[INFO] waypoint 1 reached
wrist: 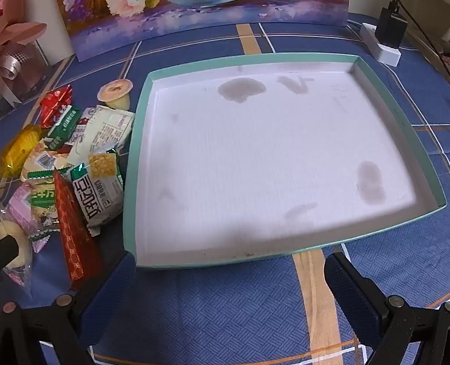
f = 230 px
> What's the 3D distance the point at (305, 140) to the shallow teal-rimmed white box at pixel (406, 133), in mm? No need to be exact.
125
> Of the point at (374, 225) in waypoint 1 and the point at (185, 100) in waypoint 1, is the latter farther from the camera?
Yes
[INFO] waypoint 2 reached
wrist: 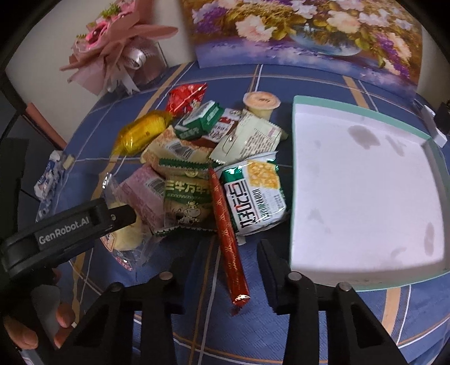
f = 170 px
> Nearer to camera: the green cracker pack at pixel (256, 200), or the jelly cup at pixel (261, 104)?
green cracker pack
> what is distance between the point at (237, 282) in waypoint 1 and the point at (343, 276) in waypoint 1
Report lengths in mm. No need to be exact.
98
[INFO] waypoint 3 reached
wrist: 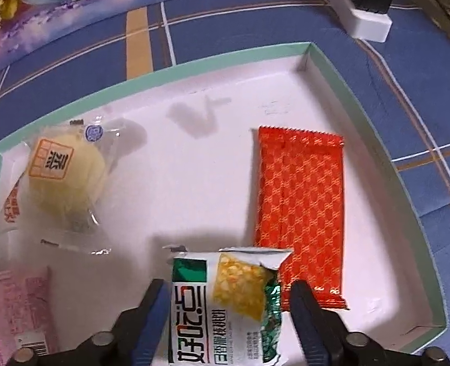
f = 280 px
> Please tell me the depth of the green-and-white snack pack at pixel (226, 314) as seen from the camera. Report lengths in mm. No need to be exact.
119
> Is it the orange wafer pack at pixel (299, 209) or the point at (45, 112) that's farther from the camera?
point at (45, 112)
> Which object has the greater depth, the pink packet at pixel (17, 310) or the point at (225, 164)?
point at (225, 164)
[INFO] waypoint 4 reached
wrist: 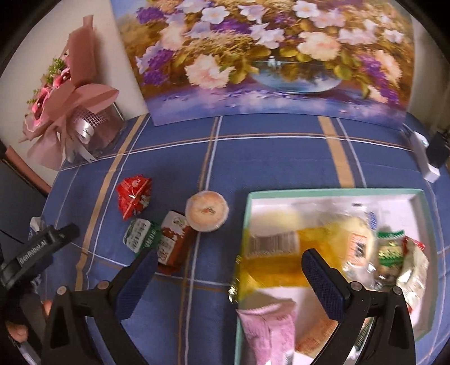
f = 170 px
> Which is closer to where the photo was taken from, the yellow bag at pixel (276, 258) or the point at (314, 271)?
point at (314, 271)
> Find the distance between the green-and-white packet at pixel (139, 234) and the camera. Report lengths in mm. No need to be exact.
175
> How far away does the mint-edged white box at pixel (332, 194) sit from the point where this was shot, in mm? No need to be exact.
178
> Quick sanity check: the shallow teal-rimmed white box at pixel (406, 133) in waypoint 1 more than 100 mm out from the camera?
Yes
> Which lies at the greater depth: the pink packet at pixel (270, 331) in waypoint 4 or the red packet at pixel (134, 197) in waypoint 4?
red packet
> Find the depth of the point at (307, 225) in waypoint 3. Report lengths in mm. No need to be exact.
158
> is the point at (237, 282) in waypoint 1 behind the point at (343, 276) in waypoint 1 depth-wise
Yes
